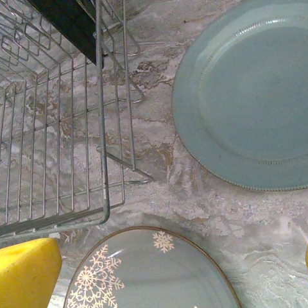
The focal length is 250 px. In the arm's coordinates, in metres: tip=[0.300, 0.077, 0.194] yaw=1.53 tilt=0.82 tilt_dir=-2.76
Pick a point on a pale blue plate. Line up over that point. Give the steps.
Pale blue plate: pixel (276, 96)
Spot straight below the gripper: (254, 235)
Error right in the image ≈ 0.038 m
Error up in the image ≈ 0.142 m
Image right, in the arm's axes = (cos(yaw), sin(yaw)) = (cos(1.53), sin(1.53)) = (0.041, 0.999)
Image up, in the arm's axes = (-sin(yaw), cos(yaw)) = (-0.999, 0.041)
Move = error right × image right + error up × image up = 0.038 × (0.041, 0.999) + 0.142 × (-0.999, 0.041) = (-0.140, 0.044) m
Goal = tip + move = (0.300, 0.077) + (-0.140, 0.044) = (0.160, 0.121) m
Length of the move = √((-0.140)² + 0.044²) = 0.147 m
Lined up already (within 0.02 m)? 0.147 ≥ 0.02, so no
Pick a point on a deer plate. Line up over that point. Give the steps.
Deer plate: pixel (148, 276)
Spot straight below the gripper: (254, 235)
Error right in the image ≈ -0.115 m
Error up in the image ≈ -0.041 m
Image right, in the arm's axes = (cos(yaw), sin(yaw)) = (cos(1.53), sin(1.53)) = (0.041, 0.999)
Image up, in the arm's axes = (-sin(yaw), cos(yaw)) = (-0.999, 0.041)
Move = error right × image right + error up × image up = -0.115 × (0.041, 0.999) + (-0.041) × (-0.999, 0.041) = (0.036, -0.117) m
Goal = tip + move = (0.300, 0.077) + (0.036, -0.117) = (0.336, -0.040) m
Length of the move = √(0.036² + (-0.117)²) = 0.122 m
Lined up already (within 0.02 m)? 0.122 ≥ 0.02, so no
